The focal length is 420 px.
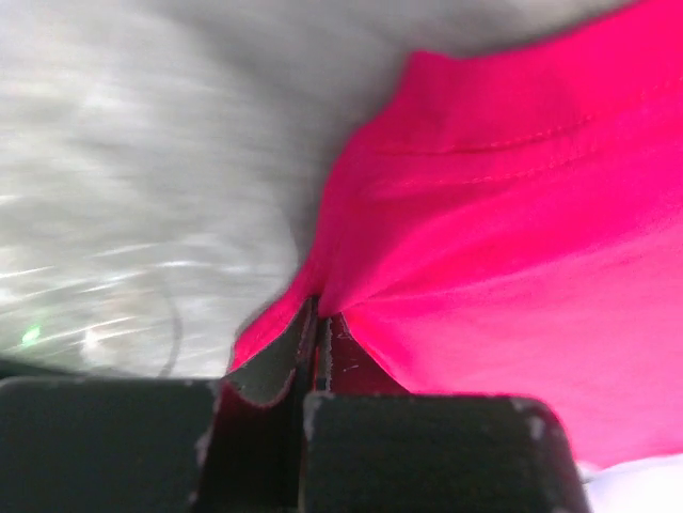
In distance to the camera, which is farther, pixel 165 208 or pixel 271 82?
pixel 165 208

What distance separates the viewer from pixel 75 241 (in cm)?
12.4

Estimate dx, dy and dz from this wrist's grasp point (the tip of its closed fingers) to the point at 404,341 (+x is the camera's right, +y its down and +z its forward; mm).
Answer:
(34, 18, 33)

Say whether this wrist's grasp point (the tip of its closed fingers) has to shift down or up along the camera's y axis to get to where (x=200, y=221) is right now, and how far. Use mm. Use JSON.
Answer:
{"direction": "up", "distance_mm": 29}

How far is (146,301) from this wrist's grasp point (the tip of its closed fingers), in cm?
6.6

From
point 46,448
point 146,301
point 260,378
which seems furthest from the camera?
point 146,301

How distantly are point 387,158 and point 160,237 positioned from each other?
71 millimetres

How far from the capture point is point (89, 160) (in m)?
0.101

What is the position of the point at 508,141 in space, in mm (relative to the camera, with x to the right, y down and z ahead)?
(44, -31, 108)

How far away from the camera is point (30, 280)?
13.8cm

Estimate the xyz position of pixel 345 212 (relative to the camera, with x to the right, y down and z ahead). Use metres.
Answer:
(0.002, -0.014, 0.123)

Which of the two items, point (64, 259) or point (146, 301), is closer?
point (64, 259)

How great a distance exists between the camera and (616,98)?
3.98 inches

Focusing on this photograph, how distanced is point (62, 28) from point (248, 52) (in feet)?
0.111

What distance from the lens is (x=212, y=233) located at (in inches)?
4.96

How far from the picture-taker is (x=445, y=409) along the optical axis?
33 mm

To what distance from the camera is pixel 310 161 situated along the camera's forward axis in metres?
0.107

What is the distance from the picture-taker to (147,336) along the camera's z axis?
0.175 m

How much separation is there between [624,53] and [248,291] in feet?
0.421

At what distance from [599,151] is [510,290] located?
0.061 metres

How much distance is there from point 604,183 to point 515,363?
0.400 feet

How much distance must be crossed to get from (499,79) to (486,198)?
0.112ft

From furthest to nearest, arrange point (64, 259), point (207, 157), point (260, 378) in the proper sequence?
point (64, 259) > point (207, 157) > point (260, 378)

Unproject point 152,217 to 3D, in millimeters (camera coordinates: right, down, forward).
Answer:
(-54, -12, 119)

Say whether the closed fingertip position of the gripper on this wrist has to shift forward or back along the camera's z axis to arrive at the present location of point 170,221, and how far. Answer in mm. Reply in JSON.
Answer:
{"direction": "back", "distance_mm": 29}

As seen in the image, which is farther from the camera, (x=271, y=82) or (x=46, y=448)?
(x=271, y=82)

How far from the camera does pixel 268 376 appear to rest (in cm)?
8.1
